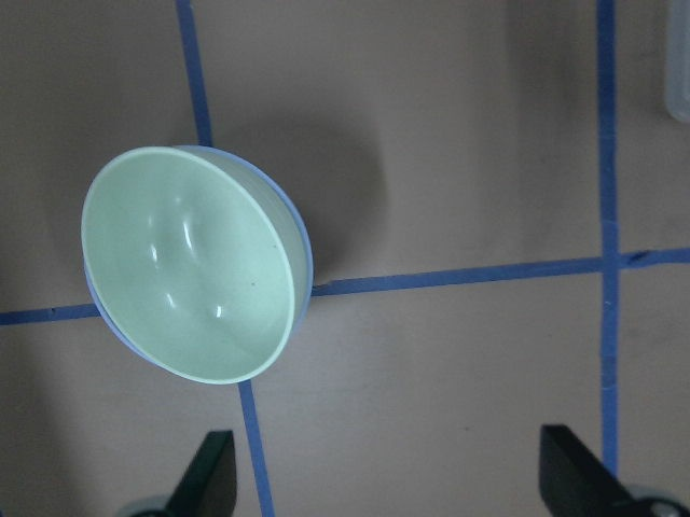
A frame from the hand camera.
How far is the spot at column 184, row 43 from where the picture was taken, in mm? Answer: ~327 mm
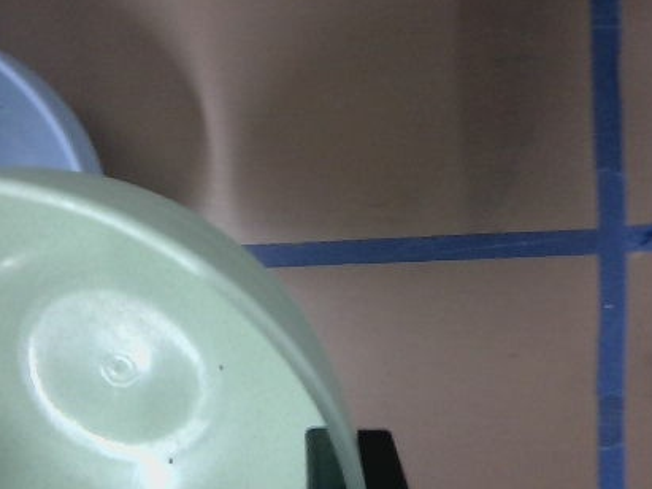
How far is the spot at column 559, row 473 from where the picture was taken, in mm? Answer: ~303 mm
